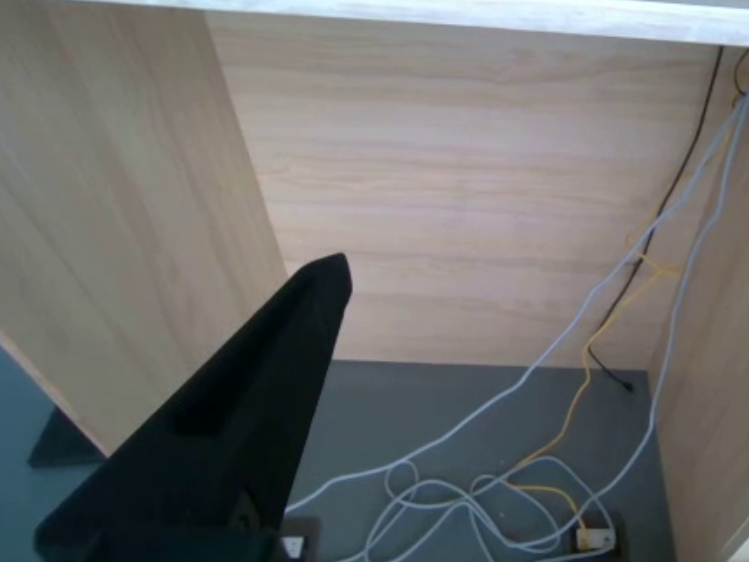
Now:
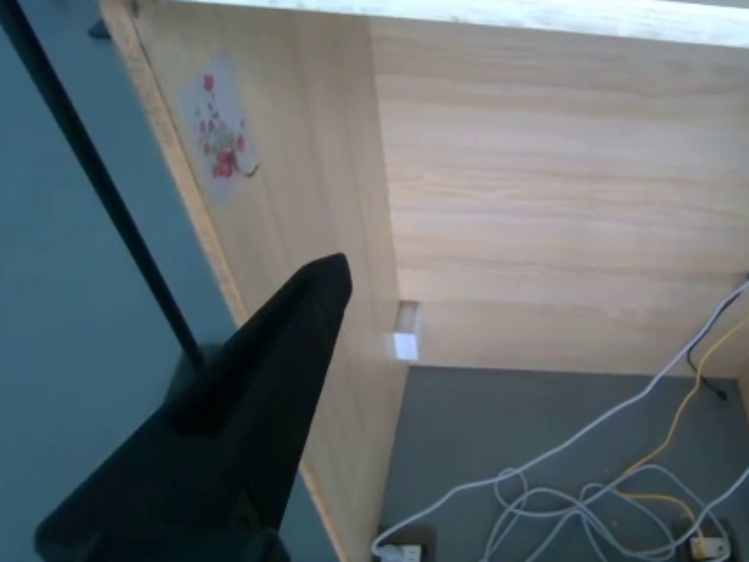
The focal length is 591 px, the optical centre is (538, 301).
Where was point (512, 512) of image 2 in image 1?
[399, 503]
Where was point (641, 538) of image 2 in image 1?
[526, 529]
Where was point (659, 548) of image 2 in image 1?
[541, 539]
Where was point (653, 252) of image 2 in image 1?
[535, 242]
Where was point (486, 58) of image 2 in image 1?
[326, 48]
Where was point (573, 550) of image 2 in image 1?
[455, 541]
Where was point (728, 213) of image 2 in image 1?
[602, 203]
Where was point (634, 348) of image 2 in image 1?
[537, 340]
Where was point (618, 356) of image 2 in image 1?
[524, 349]
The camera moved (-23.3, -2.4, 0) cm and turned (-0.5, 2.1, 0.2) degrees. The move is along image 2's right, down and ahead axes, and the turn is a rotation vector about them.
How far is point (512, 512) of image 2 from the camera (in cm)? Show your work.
In image 1: (399, 503)
Lens distortion: small
With the camera's turn undone = (399, 503) rotated by (0.5, -2.1, -0.2) degrees = (377, 500)
Shift in x = 377 - 512 = -135 px
Pixels from centre = 377 - 538 = -161 px
Depth = (focal length * move right - pixels from centre * move ahead) / shift = (591 * (-23.3) - (-161) * 0) / (-135) = (-13770.3 - 0) / (-135) = -13770.3 / (-135) = 102.0 cm
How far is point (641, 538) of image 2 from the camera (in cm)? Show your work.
In image 1: (526, 529)
Lens distortion: small
With the camera's turn undone = (526, 529) rotated by (0.5, -2.1, -0.2) degrees = (505, 523)
Shift in x = 505 - 641 = -136 px
Pixels from centre = 505 - 538 = -33 px
Depth = (focal length * move right - pixels from centre * move ahead) / shift = (591 * (-23.3) - (-33) * 0) / (-136) = (-13770.3 - 0) / (-136) = -13770.3 / (-136) = 101.3 cm
